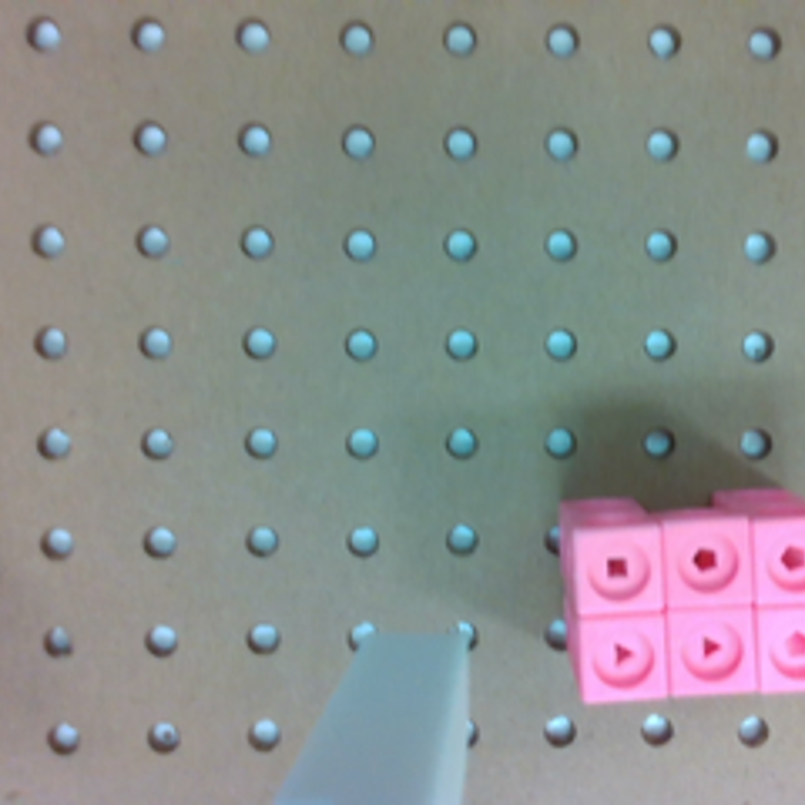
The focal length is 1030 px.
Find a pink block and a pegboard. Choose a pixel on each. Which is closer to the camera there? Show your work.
Pink block: at (712, 642), depth ≈ 23.0 cm
Pegboard: at (753, 259), depth ≈ 26.4 cm
Depths: 23.0 < 26.4
Closer: pink block
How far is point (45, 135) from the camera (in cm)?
25.5
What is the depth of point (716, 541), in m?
0.227
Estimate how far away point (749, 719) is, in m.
0.271
